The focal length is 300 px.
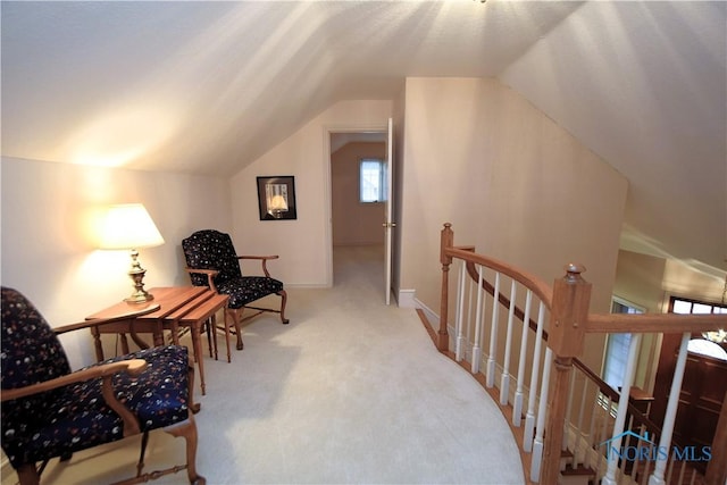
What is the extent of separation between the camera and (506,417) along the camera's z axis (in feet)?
5.61

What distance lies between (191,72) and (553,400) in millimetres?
2312

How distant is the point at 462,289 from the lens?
2.13 m

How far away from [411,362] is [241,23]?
2374 mm

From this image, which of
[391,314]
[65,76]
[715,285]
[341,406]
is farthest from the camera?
[715,285]

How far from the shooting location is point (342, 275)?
4.70 meters

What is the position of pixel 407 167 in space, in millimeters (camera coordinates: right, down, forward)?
(469, -804, 3256)

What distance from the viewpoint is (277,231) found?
4043 mm

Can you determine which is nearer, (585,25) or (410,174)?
(585,25)

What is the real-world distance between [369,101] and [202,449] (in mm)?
3739

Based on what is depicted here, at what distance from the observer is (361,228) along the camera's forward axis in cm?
716

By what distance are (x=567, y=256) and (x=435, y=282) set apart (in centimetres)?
141

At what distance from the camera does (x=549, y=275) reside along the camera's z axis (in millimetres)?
3289

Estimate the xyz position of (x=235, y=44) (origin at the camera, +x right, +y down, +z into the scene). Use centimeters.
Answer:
(-70, -108, 167)

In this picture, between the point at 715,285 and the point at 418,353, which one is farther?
the point at 715,285

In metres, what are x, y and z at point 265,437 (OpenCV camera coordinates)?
(-0.52, 1.03, 1.60)

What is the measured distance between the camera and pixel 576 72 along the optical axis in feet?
7.34

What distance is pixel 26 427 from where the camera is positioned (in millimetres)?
1103

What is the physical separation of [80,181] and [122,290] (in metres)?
0.77

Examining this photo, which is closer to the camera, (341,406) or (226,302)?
(341,406)

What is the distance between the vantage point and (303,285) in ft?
13.6

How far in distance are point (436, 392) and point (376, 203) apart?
218 inches

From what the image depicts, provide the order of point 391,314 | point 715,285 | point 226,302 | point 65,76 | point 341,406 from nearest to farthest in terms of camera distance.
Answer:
1. point 65,76
2. point 341,406
3. point 226,302
4. point 391,314
5. point 715,285
